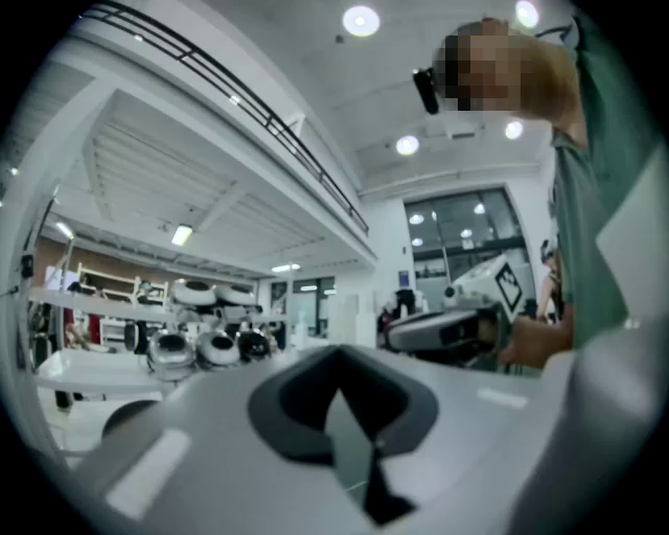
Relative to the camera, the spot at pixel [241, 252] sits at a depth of 3.59m.
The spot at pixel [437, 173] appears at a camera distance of 3.61m.
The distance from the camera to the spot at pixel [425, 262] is 4.06m.
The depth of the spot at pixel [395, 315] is 3.70m.
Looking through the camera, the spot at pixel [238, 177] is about 1.19m away.
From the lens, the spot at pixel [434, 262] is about 3.97m away.
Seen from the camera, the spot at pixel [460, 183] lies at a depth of 3.56m.
